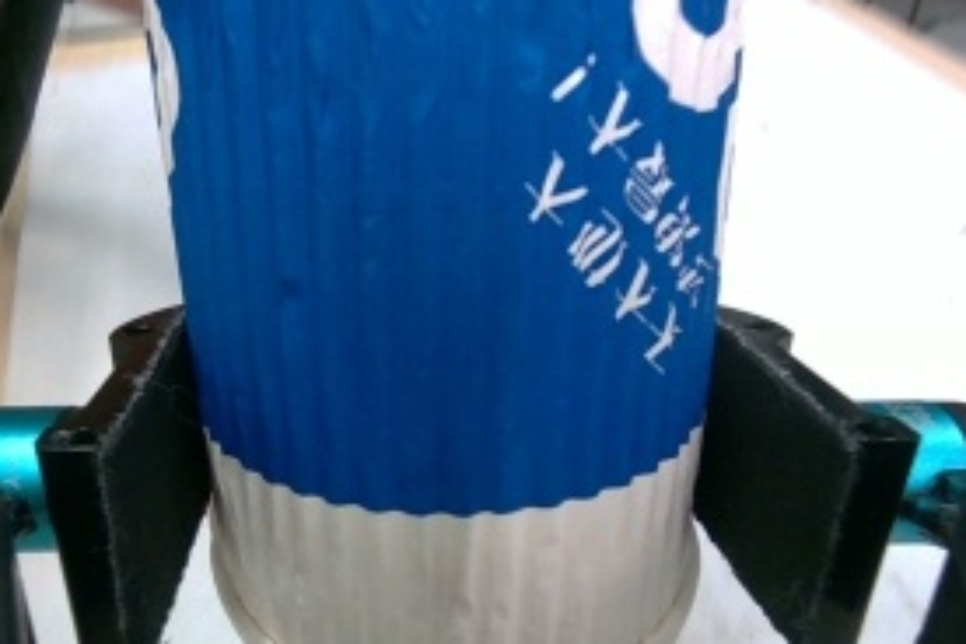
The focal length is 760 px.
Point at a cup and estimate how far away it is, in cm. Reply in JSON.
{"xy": [446, 243], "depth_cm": 7.0}
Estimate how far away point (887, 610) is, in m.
0.215
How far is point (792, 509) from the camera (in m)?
0.087
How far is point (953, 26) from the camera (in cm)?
207.2
